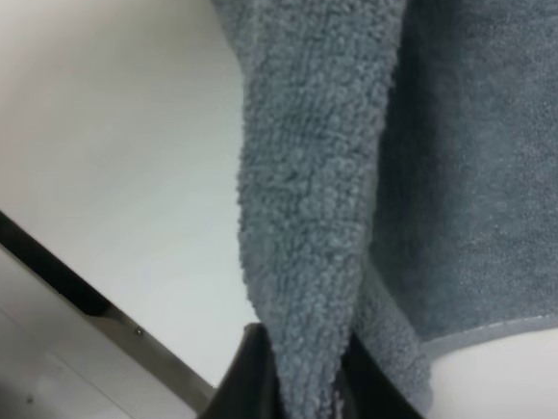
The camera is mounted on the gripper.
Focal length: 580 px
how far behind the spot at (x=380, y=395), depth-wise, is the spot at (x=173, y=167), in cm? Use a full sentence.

Measured from the camera, the spot at (x=173, y=167) sits behind the spot at (x=380, y=395) by 16.8 cm.

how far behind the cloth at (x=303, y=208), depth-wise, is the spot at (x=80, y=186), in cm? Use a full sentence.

Measured from the camera, the spot at (x=80, y=186) sits behind the cloth at (x=303, y=208) by 15.6 cm.

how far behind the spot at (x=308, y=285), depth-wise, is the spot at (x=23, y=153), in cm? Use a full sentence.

Measured from the camera, the spot at (x=23, y=153) sits behind the spot at (x=308, y=285) by 15.3 cm.

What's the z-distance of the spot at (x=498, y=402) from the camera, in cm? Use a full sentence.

The distance from the camera to the spot at (x=498, y=402) is 27.0 cm.

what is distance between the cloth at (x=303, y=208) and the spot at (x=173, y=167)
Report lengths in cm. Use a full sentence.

As the crow flies, the cloth at (x=303, y=208) to the spot at (x=173, y=167) is 16.3 cm.

